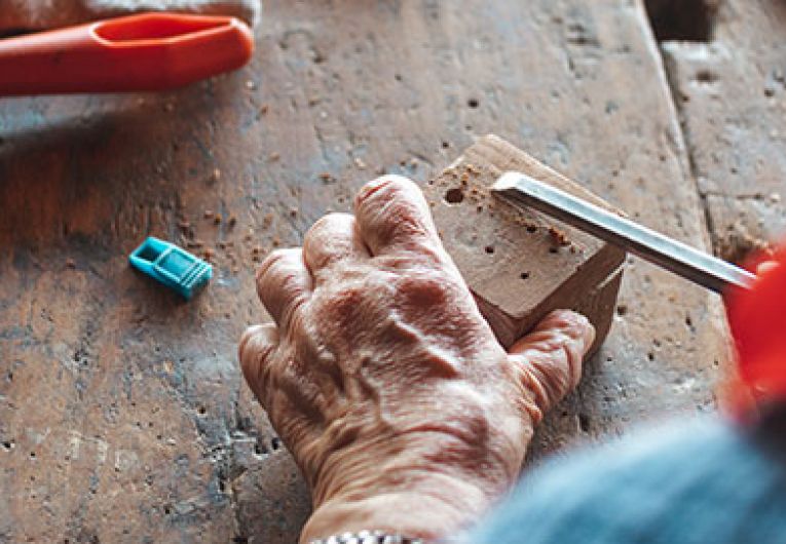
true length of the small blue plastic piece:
3cm.
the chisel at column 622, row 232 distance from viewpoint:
58cm.
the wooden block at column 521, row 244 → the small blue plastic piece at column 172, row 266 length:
16cm.
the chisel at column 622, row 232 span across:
1cm.
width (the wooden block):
6cm.
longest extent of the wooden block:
9cm.
